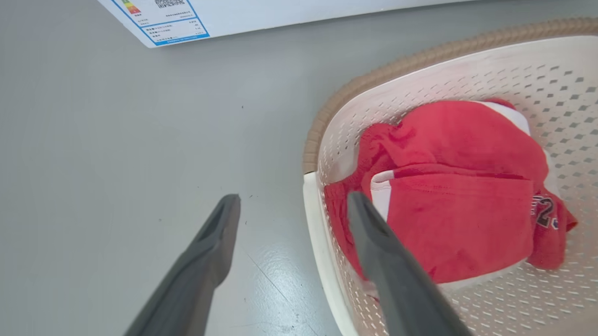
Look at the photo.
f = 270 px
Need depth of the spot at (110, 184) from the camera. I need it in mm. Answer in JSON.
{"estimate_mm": 347}
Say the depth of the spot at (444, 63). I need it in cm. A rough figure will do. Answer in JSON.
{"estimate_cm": 19}
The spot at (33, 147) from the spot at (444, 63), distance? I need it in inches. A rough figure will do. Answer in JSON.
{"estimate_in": 20}
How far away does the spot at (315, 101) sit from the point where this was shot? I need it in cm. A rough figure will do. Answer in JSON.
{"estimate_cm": 32}
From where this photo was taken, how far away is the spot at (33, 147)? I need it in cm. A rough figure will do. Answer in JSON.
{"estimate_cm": 36}
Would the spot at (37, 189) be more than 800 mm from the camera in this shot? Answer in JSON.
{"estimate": false}
